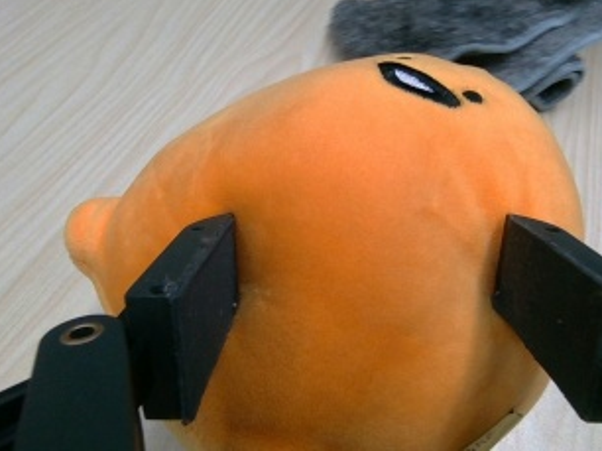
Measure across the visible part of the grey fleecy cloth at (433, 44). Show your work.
Actual span ≈ 14.5 cm
Opposite edges: (335, 44), (589, 44)
Span in pixels = 589 - 335 = 254 px
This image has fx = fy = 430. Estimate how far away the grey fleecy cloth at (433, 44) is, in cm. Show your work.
Depth = focal length * actual span / span in pixels = 430 * 14.5 / 254 = 24.5 cm
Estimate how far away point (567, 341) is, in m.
0.072
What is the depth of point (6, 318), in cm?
17.5
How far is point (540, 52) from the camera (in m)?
0.232
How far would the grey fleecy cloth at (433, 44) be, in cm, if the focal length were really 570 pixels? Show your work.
Depth = focal length * actual span / span in pixels = 570 * 14.5 / 254 = 32.5 cm
